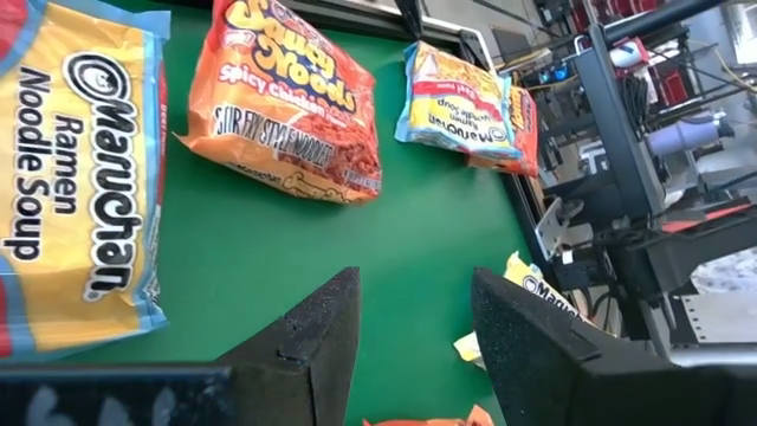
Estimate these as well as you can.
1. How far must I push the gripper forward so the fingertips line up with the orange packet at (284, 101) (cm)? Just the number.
11.7
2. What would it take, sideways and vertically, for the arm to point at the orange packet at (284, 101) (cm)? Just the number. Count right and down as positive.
-6.3, -4.4
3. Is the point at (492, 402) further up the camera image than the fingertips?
no
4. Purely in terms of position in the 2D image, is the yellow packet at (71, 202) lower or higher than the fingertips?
higher
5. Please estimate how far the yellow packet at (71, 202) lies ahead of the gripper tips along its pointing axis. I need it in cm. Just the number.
2.9
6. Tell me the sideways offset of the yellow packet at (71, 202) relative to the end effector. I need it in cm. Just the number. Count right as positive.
-11.8
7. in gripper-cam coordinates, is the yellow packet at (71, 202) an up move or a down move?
up
